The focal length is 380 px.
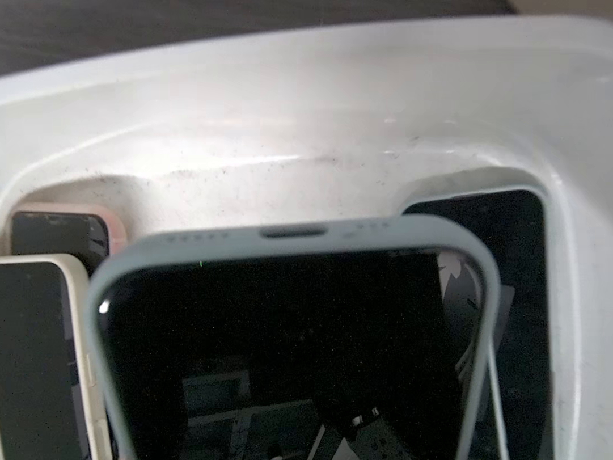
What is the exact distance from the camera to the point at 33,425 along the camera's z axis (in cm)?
20.9

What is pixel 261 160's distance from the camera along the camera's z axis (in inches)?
8.33

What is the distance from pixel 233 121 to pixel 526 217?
0.151 m

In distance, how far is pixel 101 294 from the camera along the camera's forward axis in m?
0.062

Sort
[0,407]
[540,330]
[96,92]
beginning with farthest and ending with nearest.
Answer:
[0,407] > [540,330] > [96,92]

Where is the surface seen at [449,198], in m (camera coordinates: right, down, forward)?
(0.072, -0.014, 0.188)

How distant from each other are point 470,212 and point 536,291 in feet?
0.156

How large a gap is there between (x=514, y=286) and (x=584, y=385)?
5.9 centimetres

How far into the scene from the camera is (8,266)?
20.4cm

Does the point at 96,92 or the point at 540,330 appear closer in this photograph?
the point at 96,92

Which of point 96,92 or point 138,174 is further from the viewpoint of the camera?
point 138,174

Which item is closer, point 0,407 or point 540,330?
point 540,330

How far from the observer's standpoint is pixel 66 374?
0.202m

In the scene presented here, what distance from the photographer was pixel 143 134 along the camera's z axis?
20.5 centimetres

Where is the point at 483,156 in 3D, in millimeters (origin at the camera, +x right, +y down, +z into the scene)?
(89, -33, 190)

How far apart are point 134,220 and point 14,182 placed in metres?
0.070

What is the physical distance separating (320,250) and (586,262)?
0.179 meters

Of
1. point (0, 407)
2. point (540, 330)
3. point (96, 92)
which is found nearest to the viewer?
point (96, 92)

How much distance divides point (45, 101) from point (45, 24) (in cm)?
11.9

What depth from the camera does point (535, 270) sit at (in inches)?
7.02

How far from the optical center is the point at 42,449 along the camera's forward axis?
0.209 meters

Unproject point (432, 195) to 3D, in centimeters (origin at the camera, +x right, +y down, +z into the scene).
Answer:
(6.5, -1.5, 19.3)

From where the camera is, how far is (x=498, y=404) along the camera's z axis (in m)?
0.186
